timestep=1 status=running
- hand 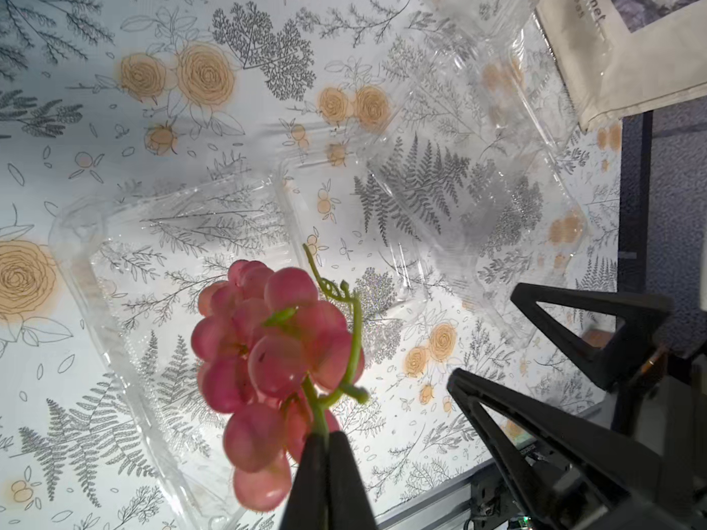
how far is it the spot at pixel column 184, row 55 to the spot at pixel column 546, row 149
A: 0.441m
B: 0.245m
A

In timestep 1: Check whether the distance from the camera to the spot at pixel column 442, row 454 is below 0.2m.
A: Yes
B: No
B

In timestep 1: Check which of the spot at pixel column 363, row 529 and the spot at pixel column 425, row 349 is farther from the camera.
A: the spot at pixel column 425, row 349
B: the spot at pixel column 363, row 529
A

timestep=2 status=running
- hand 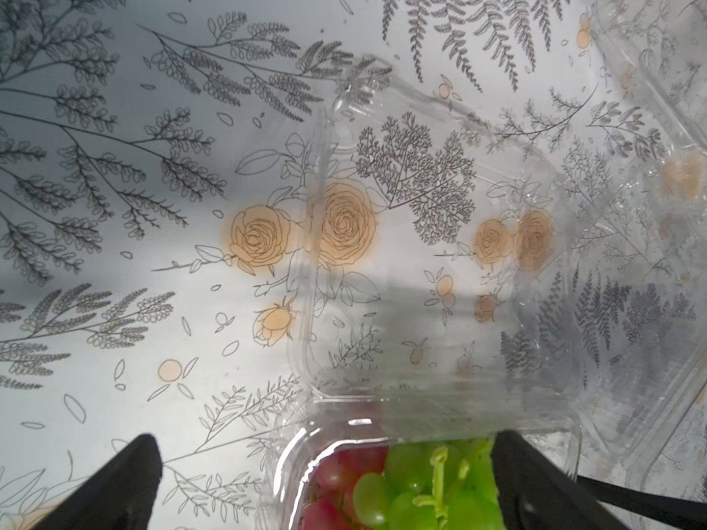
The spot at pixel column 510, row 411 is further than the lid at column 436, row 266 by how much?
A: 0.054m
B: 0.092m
A

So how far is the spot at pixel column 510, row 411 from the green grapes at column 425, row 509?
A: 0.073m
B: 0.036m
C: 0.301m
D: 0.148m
D

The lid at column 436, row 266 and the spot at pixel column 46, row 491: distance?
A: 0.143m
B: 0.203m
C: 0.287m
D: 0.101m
B

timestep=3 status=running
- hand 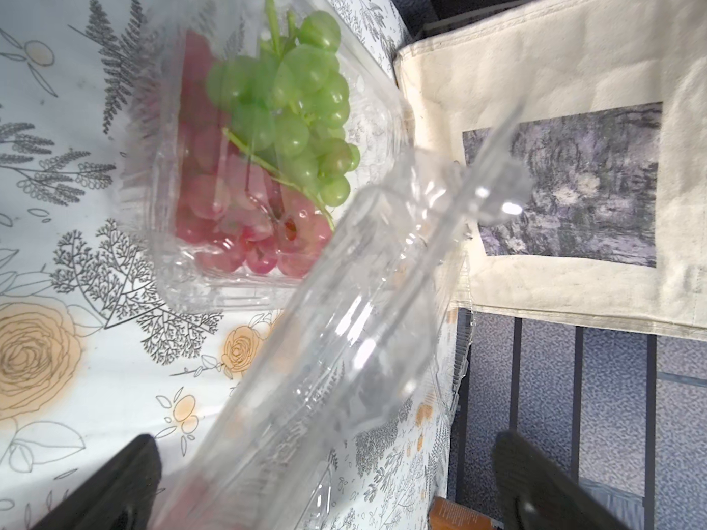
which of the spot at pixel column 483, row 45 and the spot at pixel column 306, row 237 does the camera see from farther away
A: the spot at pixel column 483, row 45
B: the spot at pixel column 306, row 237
A

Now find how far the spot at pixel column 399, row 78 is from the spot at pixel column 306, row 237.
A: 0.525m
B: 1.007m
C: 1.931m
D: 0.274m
D

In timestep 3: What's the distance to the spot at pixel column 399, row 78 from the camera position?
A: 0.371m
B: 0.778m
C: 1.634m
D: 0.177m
A

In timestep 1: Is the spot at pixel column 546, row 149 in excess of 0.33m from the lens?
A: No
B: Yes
B

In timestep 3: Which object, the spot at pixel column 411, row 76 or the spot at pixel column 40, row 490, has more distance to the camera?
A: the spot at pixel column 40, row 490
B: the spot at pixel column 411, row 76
B

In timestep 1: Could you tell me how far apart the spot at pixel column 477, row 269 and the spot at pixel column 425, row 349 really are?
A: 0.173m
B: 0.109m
B

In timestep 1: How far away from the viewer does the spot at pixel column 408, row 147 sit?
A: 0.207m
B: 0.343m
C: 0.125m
B

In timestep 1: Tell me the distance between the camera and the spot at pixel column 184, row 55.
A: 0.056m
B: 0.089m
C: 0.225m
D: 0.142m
C

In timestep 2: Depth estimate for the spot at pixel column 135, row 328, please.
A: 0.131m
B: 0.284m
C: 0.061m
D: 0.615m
A

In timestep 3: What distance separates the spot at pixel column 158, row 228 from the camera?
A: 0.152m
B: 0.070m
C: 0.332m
A

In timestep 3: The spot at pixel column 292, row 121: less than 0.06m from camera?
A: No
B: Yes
A

